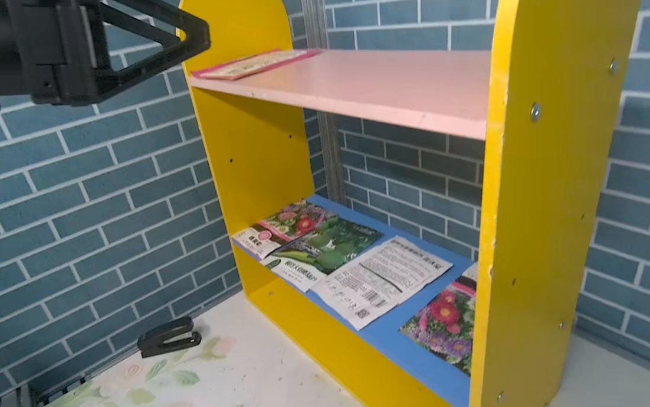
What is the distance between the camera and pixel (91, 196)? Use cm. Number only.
66.2

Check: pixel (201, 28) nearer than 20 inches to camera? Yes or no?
yes

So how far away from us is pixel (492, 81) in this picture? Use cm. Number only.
24.6

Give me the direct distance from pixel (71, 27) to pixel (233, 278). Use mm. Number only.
718

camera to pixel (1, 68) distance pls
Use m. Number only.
0.221

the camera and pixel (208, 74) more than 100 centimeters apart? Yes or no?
no

